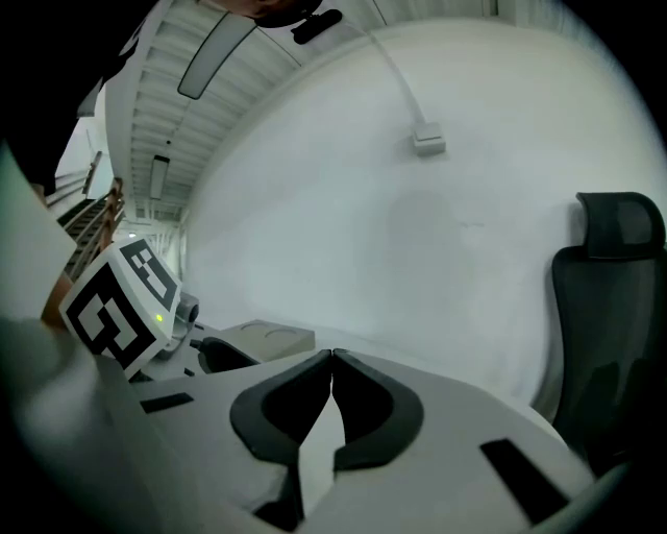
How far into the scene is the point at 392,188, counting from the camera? 41.8 centimetres.
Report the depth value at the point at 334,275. Estimated at 51.5 centimetres.
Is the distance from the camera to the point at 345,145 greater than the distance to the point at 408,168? Yes.
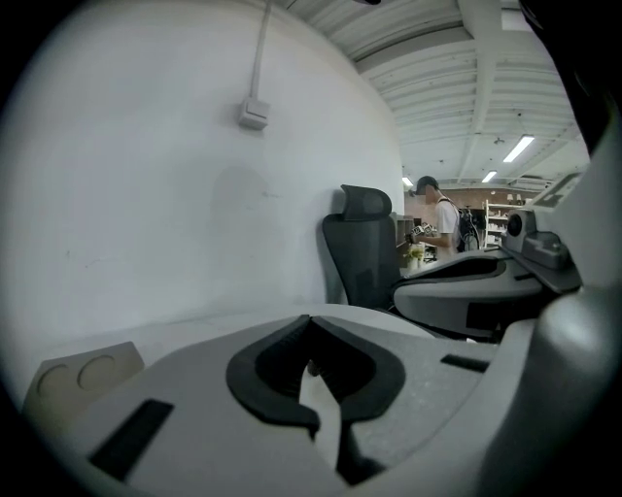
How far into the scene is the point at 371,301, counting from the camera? 68.5 centimetres.
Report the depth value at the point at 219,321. Estimated at 29.8 centimetres.
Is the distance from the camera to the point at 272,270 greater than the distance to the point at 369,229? No.
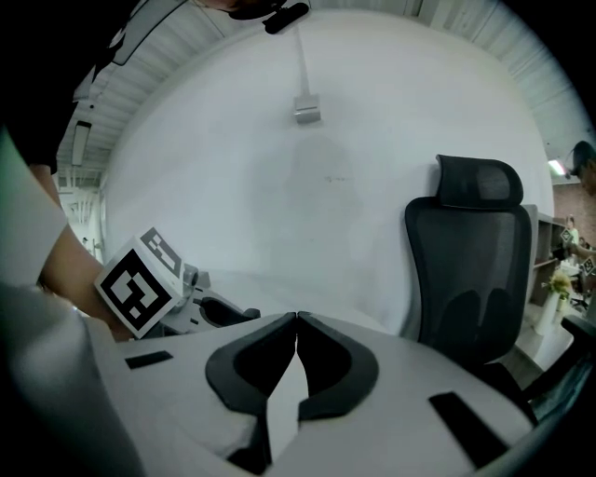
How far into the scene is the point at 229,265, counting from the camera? 53.6 centimetres.
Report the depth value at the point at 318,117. Estimated at 38.7 centimetres.
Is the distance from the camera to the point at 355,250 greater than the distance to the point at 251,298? Yes.
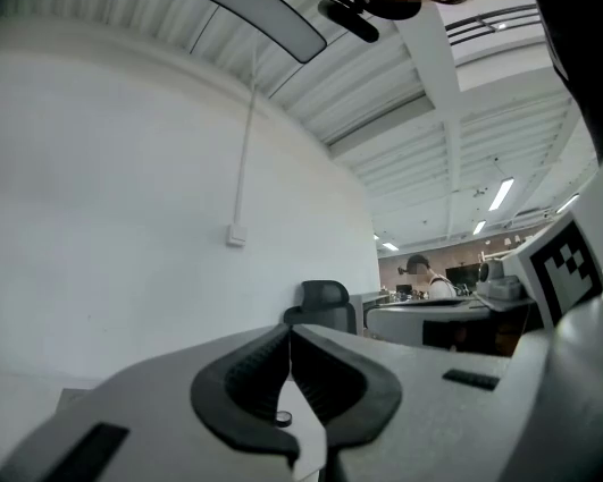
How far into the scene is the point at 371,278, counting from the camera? 196.8 centimetres.
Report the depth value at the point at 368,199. Estimated at 258.7 centimetres.
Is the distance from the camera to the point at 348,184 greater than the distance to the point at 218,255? Yes.
